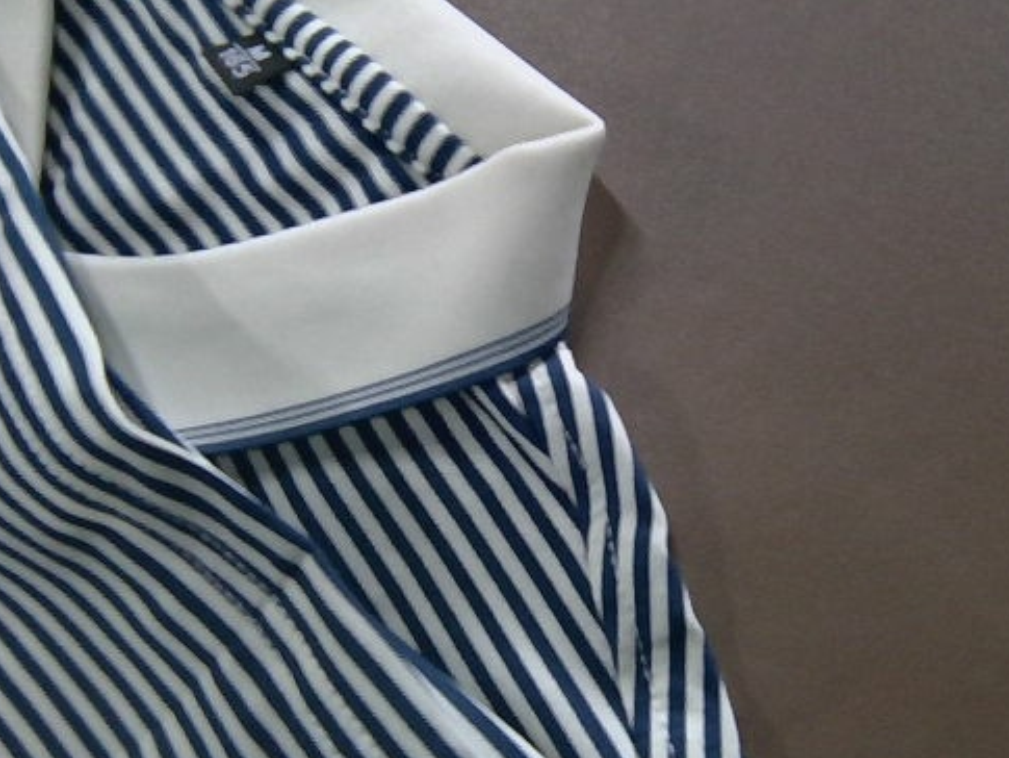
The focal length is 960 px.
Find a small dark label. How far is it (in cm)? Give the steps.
Location: (246, 61)
Endpoints: (221, 76), (270, 44)
Span in pixels = √((270 - 221)² + (76 - 44)²) = 59 px
True span ≈ 1.2 cm
Distance = focal length · true span / span in pixels = 960 · 1.2 / 59 = 19.5 cm
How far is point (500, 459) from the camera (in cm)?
18.3
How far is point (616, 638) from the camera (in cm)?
17.4
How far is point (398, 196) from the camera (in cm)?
19.1
